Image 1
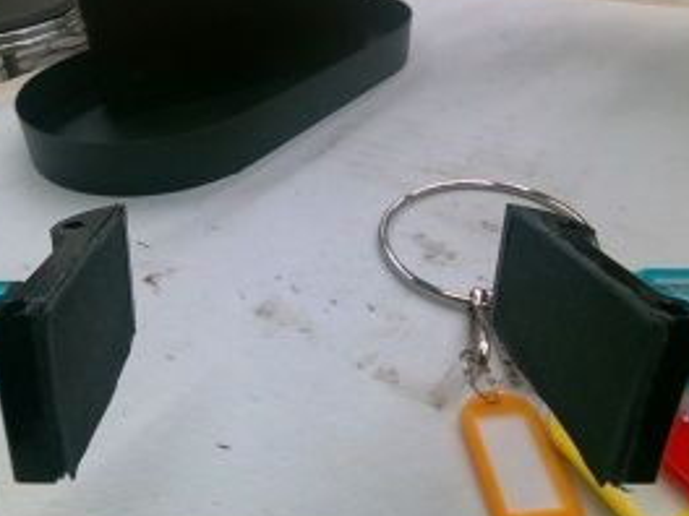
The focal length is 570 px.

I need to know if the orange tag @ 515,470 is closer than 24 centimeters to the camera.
yes

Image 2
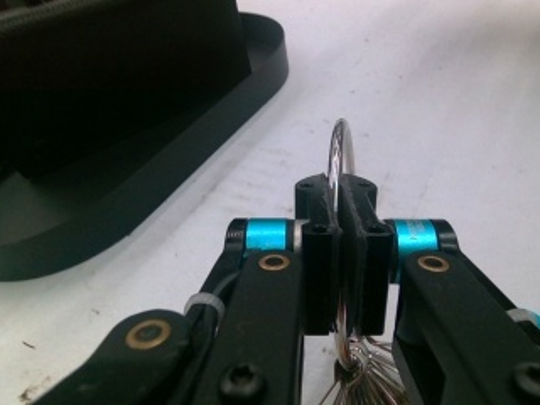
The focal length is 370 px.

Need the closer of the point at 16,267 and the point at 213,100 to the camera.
point at 16,267

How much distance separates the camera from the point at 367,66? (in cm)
30.4

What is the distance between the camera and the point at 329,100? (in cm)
27.9

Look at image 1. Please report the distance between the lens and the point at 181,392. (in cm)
18.1

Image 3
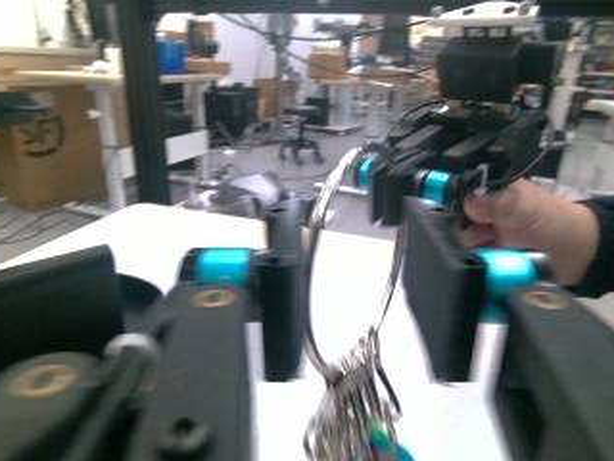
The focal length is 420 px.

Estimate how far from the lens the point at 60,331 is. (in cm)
28.9

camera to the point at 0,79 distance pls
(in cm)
219.5

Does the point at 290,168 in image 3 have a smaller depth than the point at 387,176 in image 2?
no

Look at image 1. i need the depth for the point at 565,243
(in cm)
9.4

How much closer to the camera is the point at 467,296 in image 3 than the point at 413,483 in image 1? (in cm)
8.9

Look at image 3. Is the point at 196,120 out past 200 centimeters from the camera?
yes

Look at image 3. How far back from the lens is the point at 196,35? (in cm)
333.2

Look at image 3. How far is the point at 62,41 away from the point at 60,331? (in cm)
346.6

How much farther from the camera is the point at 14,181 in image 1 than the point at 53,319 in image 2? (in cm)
8.9

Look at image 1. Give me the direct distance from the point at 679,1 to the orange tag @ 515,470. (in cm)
53.7

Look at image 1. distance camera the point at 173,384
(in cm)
18.3

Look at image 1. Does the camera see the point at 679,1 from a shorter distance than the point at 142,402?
no

